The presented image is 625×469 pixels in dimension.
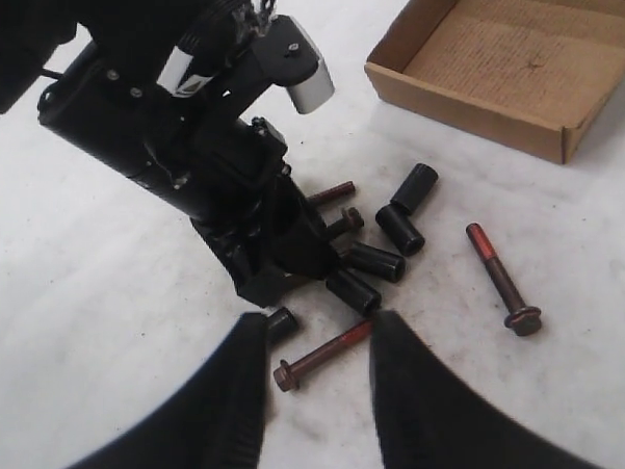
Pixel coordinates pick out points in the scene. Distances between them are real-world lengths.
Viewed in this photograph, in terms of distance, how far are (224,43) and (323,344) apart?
190 mm

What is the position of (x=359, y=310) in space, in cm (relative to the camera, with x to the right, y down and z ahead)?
(2.9, 4.7, 32.1)

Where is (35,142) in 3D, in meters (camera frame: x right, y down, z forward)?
(-0.301, -0.100, 0.559)

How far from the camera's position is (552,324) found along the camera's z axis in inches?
11.45

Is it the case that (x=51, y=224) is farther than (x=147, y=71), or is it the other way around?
(x=51, y=224)

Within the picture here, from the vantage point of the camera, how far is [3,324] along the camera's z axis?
452mm

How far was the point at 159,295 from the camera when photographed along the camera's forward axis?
0.401 m

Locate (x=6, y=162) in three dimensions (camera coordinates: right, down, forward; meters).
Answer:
(-0.335, -0.079, 0.563)

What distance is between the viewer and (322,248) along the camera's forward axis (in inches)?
12.24

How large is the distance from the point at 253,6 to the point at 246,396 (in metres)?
0.188

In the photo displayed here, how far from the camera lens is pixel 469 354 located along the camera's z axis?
300 millimetres

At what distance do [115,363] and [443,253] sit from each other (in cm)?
25.2

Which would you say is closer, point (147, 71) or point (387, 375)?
point (387, 375)

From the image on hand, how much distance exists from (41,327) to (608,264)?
424 millimetres

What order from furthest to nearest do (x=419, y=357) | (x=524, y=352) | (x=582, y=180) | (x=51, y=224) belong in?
(x=51, y=224)
(x=582, y=180)
(x=524, y=352)
(x=419, y=357)

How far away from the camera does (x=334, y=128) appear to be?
16.23 inches

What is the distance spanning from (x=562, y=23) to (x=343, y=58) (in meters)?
0.174

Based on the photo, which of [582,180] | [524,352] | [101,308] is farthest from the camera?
[101,308]

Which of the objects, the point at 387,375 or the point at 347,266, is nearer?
the point at 387,375

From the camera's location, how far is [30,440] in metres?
0.387

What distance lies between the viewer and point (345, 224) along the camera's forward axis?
0.359 metres

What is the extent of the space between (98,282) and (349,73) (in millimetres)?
276

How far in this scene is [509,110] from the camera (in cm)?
31.6
